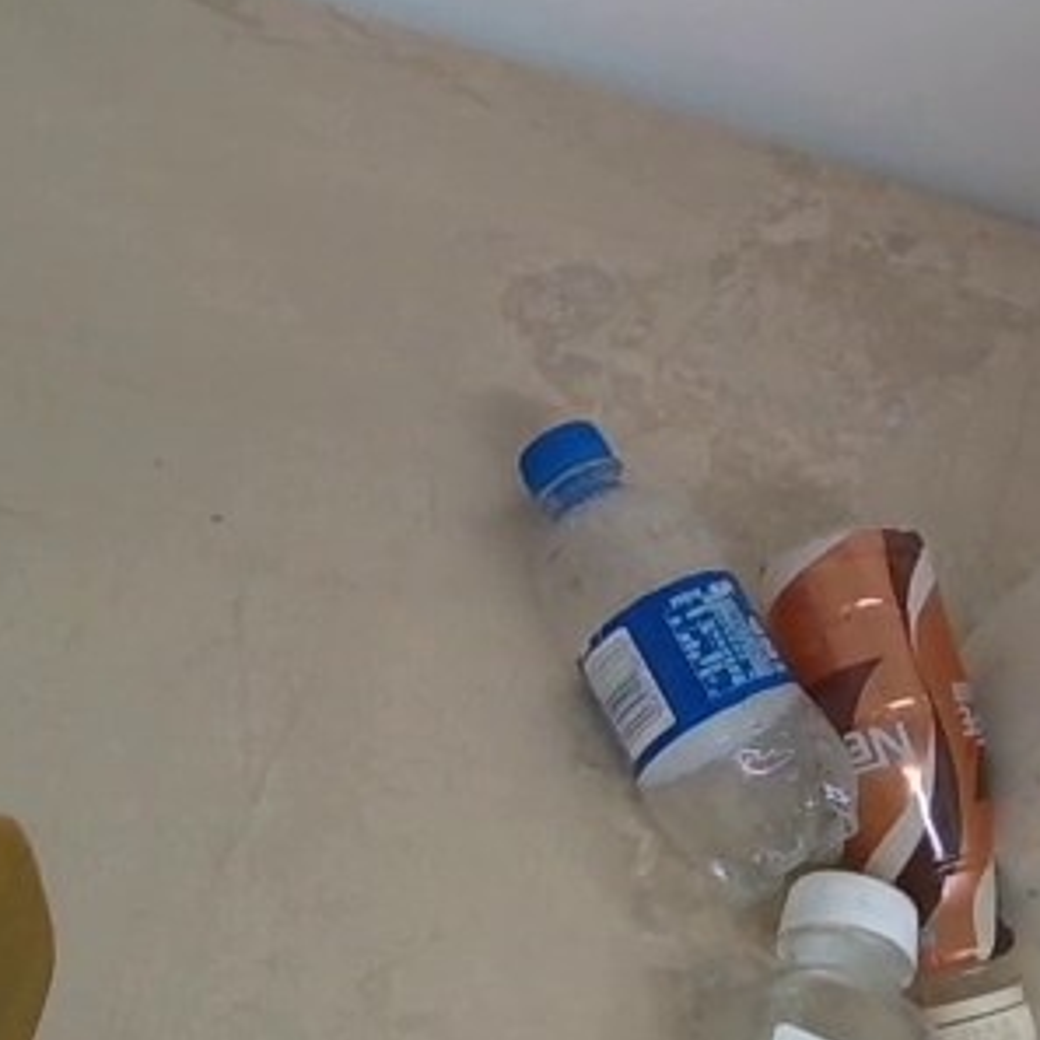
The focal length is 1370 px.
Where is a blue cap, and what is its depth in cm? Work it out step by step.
Position in the image: (569, 442)
Endpoints: (520, 474), (602, 435)
Span in the image = √((602 - 520)² + (474 - 435)²) = 91 px
Actual span ≈ 3.0 cm
Distance = focal length × actual span / span in the image = 1370 × 3.0 / 91 = 45.2 cm
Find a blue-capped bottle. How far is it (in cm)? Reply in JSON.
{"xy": [740, 765], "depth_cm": 38.7}
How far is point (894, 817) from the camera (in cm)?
41.5
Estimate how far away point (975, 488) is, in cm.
58.7
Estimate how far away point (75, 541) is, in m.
0.392
